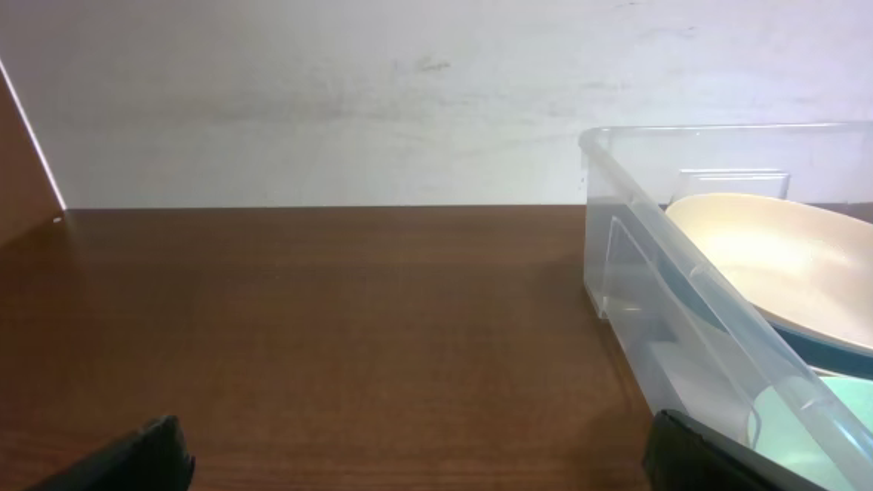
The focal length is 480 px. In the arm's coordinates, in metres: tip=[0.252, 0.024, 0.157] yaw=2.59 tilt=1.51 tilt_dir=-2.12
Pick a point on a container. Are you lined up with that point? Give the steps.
Container: at (735, 346)
Where the gripper would land if lowered vertically: below the picture
Offset right in the picture ≈ 0.125 m
Offset up in the picture ≈ 0.086 m
Picture right, in the arm's axes = (cos(yaw), sin(yaw)) = (cos(2.59), sin(2.59)) = (-0.852, 0.524)
Picture up, in the arm's axes = (-sin(yaw), cos(yaw)) = (-0.524, -0.852)
Move = offset right × picture right + offset up × picture up = 0.125 × (-0.852, 0.524) + 0.086 × (-0.524, -0.852) = (-0.152, -0.008) m
Goal = tip + move = (0.252, 0.024) + (-0.152, -0.008) = (0.100, 0.016) m
Length of the move = √((-0.152)² + (-0.008)²) = 0.152 m
Lined up (within 0.02 m)? 0.152 ≥ 0.02, so no
